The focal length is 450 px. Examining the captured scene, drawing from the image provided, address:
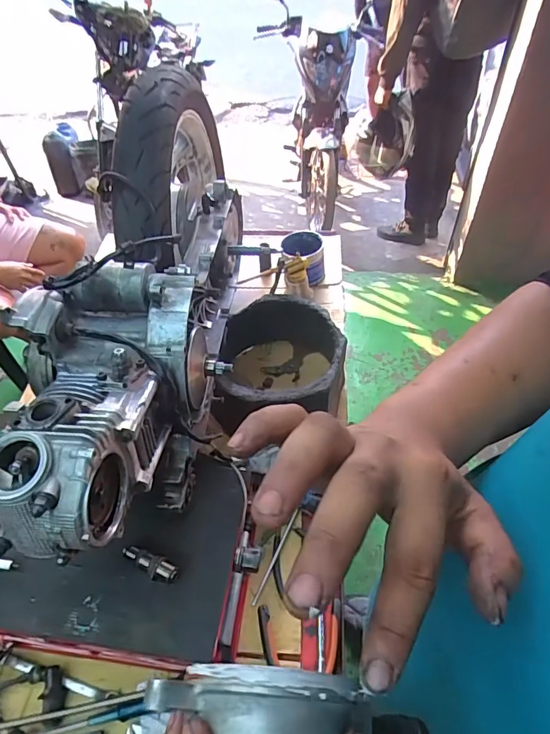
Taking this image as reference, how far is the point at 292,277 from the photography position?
37.29 inches

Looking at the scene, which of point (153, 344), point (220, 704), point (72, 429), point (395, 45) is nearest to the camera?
point (220, 704)

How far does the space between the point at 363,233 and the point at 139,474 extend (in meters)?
2.37

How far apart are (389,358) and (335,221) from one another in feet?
3.57

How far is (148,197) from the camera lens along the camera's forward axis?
595 mm

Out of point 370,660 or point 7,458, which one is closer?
point 370,660

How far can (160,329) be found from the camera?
1.694ft

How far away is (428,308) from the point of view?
6.527 ft

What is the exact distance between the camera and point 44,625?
501 millimetres

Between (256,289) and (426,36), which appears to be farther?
(426,36)

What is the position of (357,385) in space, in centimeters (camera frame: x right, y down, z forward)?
(32.2, 7.2, 176.5)

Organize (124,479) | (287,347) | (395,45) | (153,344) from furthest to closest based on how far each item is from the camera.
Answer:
(395,45) → (287,347) → (153,344) → (124,479)

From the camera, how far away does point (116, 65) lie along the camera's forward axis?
6.725 feet

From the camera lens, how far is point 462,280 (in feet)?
7.05

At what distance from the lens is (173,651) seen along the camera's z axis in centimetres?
49.5

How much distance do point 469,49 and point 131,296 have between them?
1.83 metres

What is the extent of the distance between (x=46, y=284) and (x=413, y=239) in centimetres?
226.0

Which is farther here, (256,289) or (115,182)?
(256,289)

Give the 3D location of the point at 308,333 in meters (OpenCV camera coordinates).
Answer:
(0.070, -0.069, 0.932)

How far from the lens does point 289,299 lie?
904 mm

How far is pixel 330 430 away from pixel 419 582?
0.07 meters

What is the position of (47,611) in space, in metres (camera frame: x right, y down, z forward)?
(-0.256, 0.275, 0.511)

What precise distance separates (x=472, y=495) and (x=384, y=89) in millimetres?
2098
